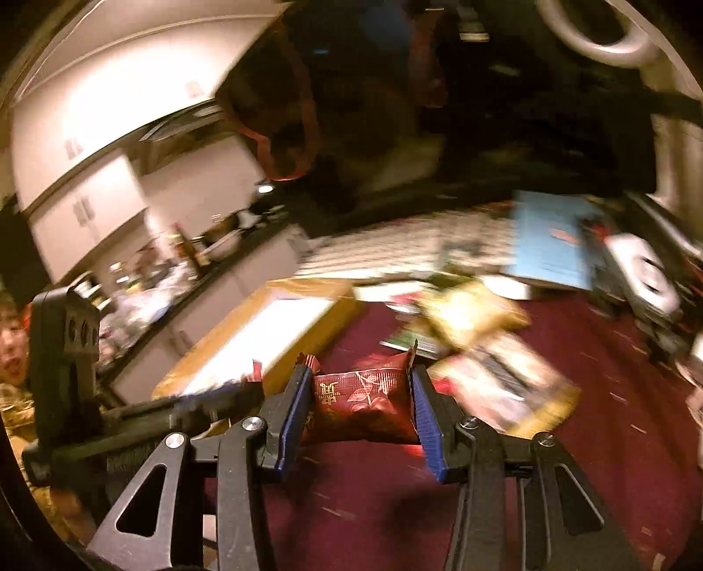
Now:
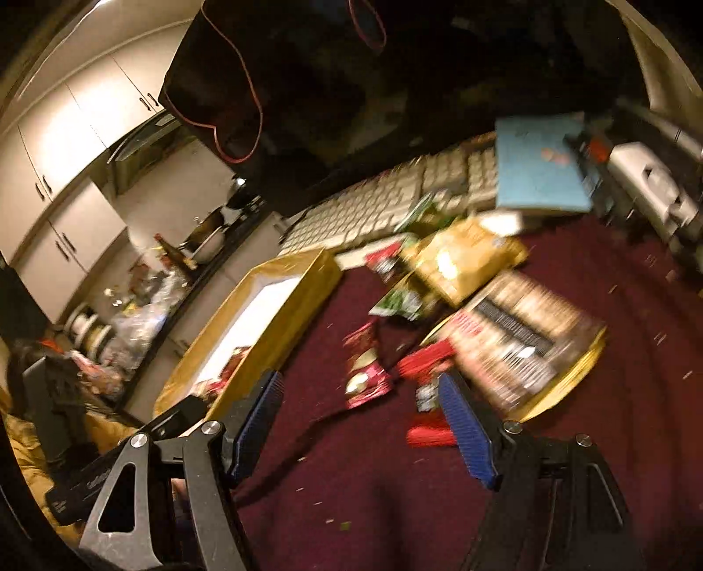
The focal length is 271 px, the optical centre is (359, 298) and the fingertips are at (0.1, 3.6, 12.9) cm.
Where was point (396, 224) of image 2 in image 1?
[414, 271]
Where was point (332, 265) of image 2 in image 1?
[351, 294]
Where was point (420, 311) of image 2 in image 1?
[429, 350]
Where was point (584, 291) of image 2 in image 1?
[566, 358]
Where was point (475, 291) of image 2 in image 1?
[476, 342]
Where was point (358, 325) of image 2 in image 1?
[371, 353]
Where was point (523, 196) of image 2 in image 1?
[529, 268]
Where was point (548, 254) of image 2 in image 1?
[541, 321]
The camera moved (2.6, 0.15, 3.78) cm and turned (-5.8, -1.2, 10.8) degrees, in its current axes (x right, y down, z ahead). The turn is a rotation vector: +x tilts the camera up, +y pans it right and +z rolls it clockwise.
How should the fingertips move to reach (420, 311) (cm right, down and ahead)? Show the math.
In image 1: (429, 350)
Lens distortion: too large to triangulate
Estimated depth ≈ 18.6 cm
Right of the camera = (x - centre x) * depth / focal length = (420 - 359) * 18.6 / 271 = 4.2 cm
Down from the camera = (y - centre y) * depth / focal length = (311 - 298) * 18.6 / 271 = 0.9 cm
From the fingertips = (right, down, depth) - fingertips = (4.2, 0.9, 18.6) - (0.1, 3.6, 12.9) = (4.1, -2.7, 5.7) cm
If I closed now, would that point be between the fingertips? no
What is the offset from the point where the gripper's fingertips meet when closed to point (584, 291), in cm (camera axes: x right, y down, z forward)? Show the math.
In image 1: (566, 358)
Lens distortion: too large to triangulate
Estimated depth ≈ 13.0 cm
Right of the camera ≈ 14.6 cm
Down from the camera ≈ -0.5 cm
From the fingertips = (right, down, depth) - fingertips = (14.6, -0.5, 13.0) - (0.1, 3.6, 12.9) = (14.5, -4.1, 0.1) cm
If I closed now, would that point be between the fingertips? no
